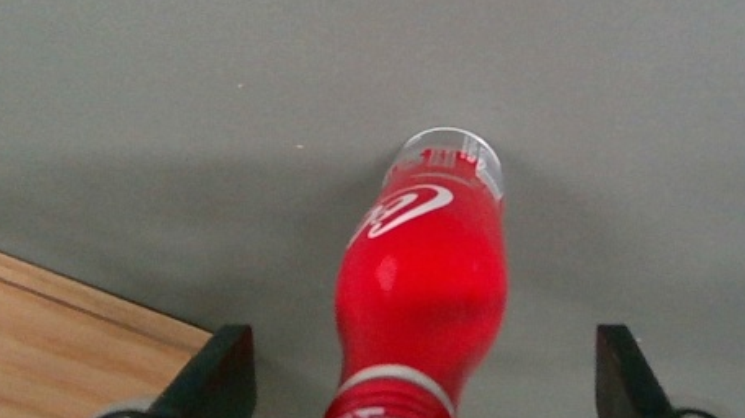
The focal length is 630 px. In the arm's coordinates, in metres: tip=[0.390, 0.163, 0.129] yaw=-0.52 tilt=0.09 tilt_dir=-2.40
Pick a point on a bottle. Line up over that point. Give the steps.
Bottle: pixel (425, 280)
Going straight down, the gripper lands at: (417, 341)
Error right in the image ≈ 0.002 m
Error up in the image ≈ 0.013 m
Image right, in the arm's axes = (cos(yaw), sin(yaw)) = (cos(-0.52), sin(-0.52)) = (0.868, -0.497)
Image up, in the arm's axes = (-sin(yaw), cos(yaw)) = (0.497, 0.868)
Move = error right × image right + error up × image up = 0.002 × (0.868, -0.497) + 0.013 × (0.497, 0.868) = (0.008, 0.010) m
New position = tip + move = (0.390, 0.163) + (0.008, 0.010) = (0.398, 0.173) m
Distance to move = √(0.008² + 0.010²) = 0.013 m
Already lined up (within 0.02 m)? 0.013 < 0.02, so yes
